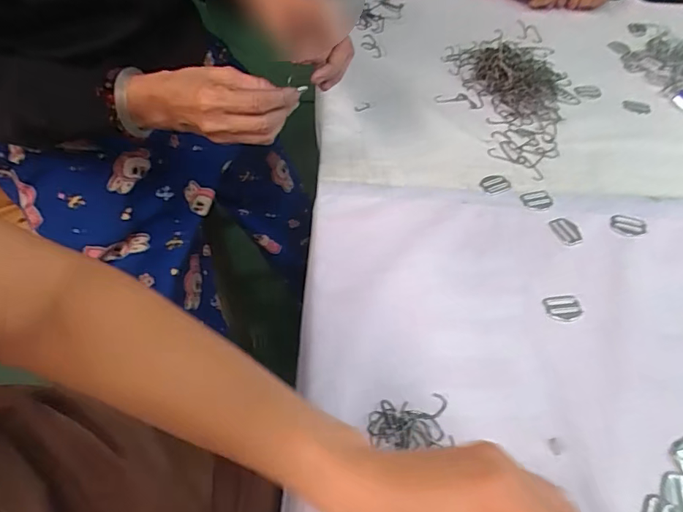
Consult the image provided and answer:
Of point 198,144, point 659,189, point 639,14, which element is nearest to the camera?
point 659,189

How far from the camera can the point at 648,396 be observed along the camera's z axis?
389 mm

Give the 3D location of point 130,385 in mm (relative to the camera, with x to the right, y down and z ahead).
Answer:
(-116, 71, 268)

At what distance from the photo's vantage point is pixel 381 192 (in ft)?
1.670

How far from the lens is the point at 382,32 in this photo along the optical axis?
0.695 metres

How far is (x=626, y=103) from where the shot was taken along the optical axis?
24.33 inches

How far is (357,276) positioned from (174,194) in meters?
0.304

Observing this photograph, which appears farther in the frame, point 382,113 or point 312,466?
point 382,113

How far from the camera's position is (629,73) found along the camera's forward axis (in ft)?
2.141

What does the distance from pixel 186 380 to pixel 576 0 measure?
79.4 centimetres

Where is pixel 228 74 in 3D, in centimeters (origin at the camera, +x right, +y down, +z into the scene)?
(-10.2, -16.3, 44.0)

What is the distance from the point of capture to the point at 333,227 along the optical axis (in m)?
0.474

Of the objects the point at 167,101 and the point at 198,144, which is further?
the point at 198,144

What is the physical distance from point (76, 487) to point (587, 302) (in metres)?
0.436

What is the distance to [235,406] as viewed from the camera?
0.254 m

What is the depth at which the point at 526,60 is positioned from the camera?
0.634 metres

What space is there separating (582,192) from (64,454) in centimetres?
52.3

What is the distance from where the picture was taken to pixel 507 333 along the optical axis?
416 mm

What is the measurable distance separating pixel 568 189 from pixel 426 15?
0.370m

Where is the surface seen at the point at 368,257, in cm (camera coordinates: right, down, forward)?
(2.4, 0.2, 44.8)

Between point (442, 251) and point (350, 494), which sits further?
point (442, 251)

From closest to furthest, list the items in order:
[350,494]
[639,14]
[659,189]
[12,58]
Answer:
[350,494], [12,58], [659,189], [639,14]

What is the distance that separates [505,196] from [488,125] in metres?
0.118
